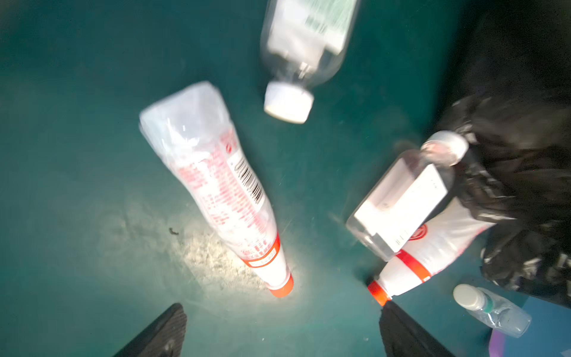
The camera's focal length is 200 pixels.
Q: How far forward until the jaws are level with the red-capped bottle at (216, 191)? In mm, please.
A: 74 millimetres
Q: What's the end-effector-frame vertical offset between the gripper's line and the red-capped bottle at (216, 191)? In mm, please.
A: up 21 millimetres
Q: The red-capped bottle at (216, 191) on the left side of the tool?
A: yes
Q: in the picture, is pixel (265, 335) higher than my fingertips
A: no
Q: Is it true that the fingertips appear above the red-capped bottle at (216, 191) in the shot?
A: no
